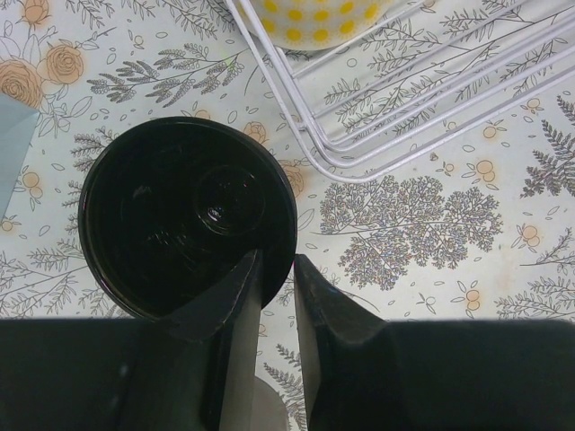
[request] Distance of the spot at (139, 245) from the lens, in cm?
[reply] 17.6
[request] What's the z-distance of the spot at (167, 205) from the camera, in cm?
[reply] 19.6
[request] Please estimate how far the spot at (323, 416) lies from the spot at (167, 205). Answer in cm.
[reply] 15.4
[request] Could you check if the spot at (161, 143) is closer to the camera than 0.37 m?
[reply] yes
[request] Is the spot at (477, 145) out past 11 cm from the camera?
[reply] yes
